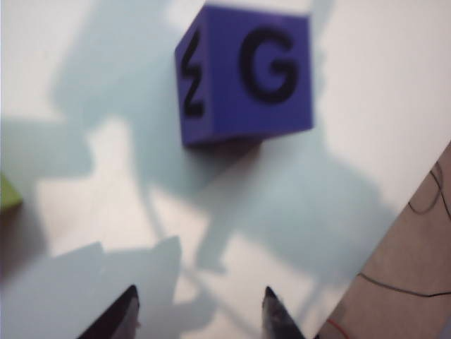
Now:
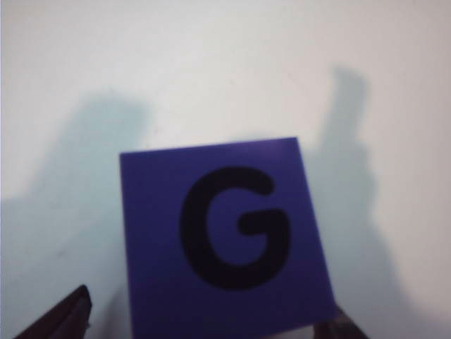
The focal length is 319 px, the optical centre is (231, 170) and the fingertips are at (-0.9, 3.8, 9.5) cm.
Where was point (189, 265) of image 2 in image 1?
[243, 84]
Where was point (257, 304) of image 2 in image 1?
[275, 113]
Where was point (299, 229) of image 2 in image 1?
[303, 75]
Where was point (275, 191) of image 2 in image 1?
[292, 49]
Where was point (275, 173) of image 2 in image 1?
[293, 38]
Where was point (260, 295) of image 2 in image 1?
[277, 109]
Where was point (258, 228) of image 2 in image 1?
[282, 69]
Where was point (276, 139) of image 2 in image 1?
[295, 18]
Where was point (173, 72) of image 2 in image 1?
out of view
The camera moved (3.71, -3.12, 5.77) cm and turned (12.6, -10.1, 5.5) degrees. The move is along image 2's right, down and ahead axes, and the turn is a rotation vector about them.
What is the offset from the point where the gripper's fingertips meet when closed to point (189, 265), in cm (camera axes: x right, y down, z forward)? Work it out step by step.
Match in image 1: (243, 84)
Lens distortion: small
With the camera's turn undone = (243, 84) rotated by (-12.6, 10.1, -5.5) degrees = (294, 152)
Parallax in y = 152 - 265 = -113 px
Pixels from centre = 152 - 170 = -18 px
Depth = (focal length * move down - pixels from centre * move ahead) / parallax = (319 * (-3.12) - (-18) * 5.77) / (-113) = (-995.28 - (-103.86)) / (-113) = -891.42 / (-113) = 7.9 cm
Right of the camera = (x - centre x) * depth / focal length = (189 - 231) * 7.9 / 319 = -1.0 cm
Down from the camera = (y - centre y) * depth / focal length = (265 - 170) * 7.9 / 319 = 2.4 cm
From the fingertips = (right, down, depth) - fingertips = (-1.0, 2.4, 7.9) - (-0.9, 3.8, 9.5) = (-0.1, -1.4, -1.6) cm
Would the fingertips close on that exact spot? no
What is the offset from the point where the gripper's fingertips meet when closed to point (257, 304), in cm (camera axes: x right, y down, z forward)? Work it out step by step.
Match in image 1: (275, 113)
Lens distortion: small
With the camera's turn undone = (275, 113) rotated by (-12.6, 10.1, -5.5) degrees = (331, 176)
Parallax in y = 176 - 304 = -128 px
Pixels from centre = 176 - 170 = 6 px
Depth = (focal length * move down - pixels from centre * move ahead) / parallax = (319 * (-3.12) - 6 * 5.77) / (-128) = (-995.28 - 34.62) / (-128) = -1029.9 / (-128) = 8.0 cm
Right of the camera = (x - centre x) * depth / focal length = (257 - 231) * 8.0 / 319 = 0.7 cm
Down from the camera = (y - centre y) * depth / focal length = (304 - 170) * 8.0 / 319 = 3.4 cm
From the fingertips = (right, down, depth) - fingertips = (0.7, 3.4, 8.0) - (-0.9, 3.8, 9.5) = (1.6, -0.4, -1.5) cm
Would the fingertips close on that exact spot? maybe
